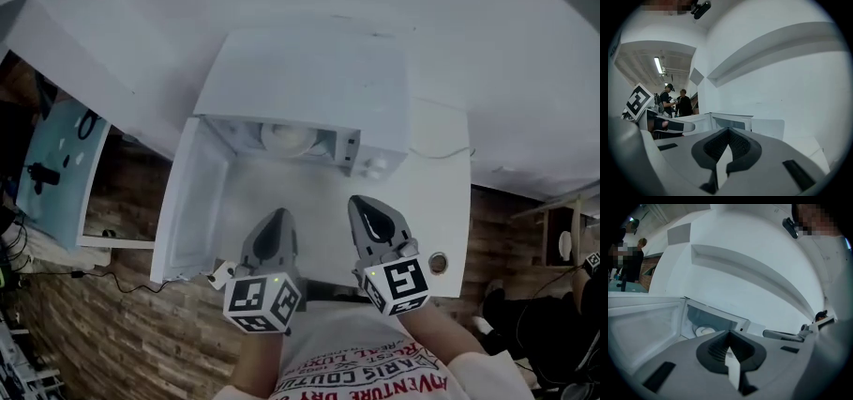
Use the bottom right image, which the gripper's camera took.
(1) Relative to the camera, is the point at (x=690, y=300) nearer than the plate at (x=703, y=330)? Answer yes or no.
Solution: Yes.
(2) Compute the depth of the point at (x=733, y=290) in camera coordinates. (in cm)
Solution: Depth: 55.9 cm.
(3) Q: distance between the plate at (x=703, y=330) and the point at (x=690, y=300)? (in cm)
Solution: Roughly 21.0 cm.
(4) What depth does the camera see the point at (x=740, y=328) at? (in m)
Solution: Somewhere near 0.277 m.
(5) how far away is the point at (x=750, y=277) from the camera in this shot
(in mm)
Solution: I'd say 565 mm.
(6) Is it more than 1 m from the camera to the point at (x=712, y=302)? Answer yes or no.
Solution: No.
